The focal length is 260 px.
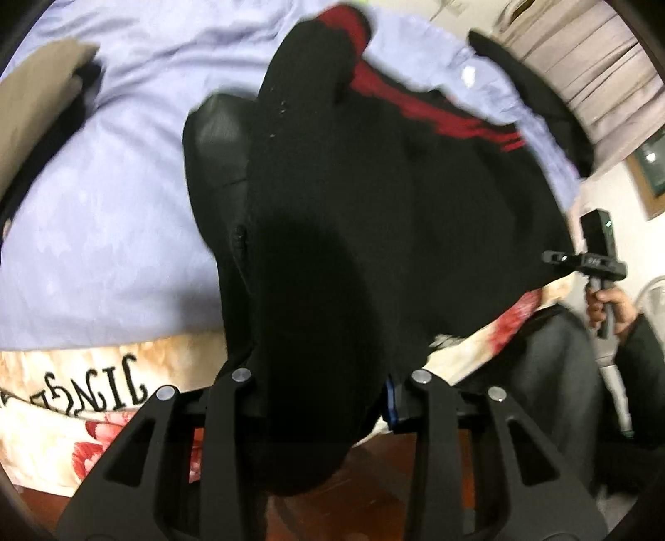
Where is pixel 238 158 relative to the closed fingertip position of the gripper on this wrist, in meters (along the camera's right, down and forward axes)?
(-0.061, -0.109, 0.020)

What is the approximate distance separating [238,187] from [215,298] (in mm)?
85

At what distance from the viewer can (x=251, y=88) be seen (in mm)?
202

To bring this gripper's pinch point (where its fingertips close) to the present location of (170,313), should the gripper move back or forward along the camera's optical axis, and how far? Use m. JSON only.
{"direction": "forward", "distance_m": 0.034}

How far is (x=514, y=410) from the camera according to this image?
0.06m

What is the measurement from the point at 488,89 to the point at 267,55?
0.75m

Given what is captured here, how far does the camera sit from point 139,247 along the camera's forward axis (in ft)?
0.47

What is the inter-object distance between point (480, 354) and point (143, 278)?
1.384ft

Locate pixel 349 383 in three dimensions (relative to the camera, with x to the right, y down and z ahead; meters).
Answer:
(0.007, 0.042, 0.089)

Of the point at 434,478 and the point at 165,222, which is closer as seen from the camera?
the point at 434,478

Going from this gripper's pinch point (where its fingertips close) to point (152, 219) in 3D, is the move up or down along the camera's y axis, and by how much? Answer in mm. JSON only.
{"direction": "up", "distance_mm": 71}

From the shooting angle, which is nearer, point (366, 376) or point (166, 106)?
point (366, 376)

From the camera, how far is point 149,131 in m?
0.15

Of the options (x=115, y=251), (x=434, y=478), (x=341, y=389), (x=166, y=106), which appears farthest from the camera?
(x=166, y=106)

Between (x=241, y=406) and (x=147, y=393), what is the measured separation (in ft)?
0.52

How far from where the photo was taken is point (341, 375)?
0.290 ft

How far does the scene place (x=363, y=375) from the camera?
0.296 feet

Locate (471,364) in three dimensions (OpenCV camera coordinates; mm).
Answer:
(207, 139, 317)

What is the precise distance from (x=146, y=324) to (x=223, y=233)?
0.10 meters

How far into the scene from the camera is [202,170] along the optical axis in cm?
15.0

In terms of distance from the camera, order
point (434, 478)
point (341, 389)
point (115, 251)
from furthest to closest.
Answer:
point (115, 251), point (341, 389), point (434, 478)

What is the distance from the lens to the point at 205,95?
17.8 cm

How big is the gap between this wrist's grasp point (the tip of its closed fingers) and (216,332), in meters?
0.11

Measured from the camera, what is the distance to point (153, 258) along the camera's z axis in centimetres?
15.0

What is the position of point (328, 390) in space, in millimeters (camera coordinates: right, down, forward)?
(-1, 44, 87)

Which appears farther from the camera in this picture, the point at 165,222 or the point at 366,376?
the point at 165,222

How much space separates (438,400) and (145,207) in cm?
20.4
